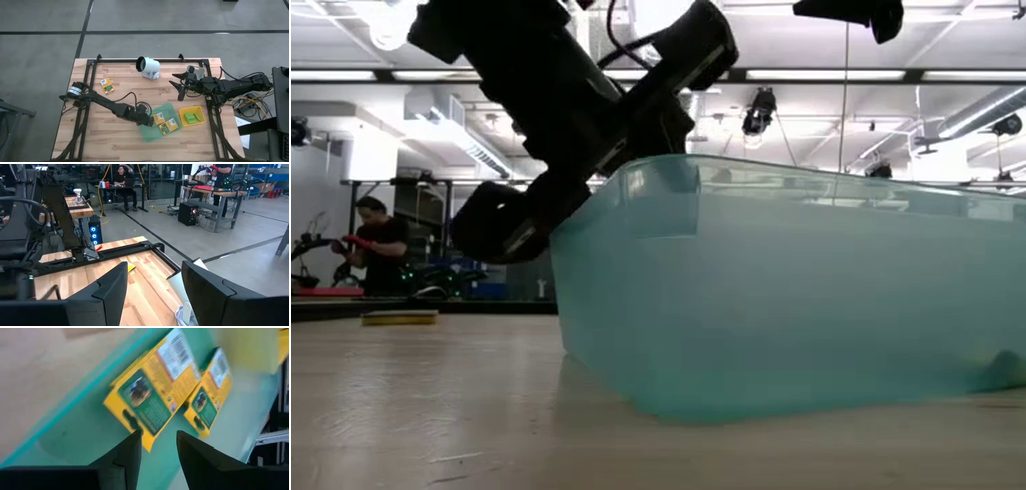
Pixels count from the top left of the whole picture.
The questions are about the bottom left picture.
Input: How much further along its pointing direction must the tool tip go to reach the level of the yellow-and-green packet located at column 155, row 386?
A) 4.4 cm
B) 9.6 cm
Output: A) 4.4 cm
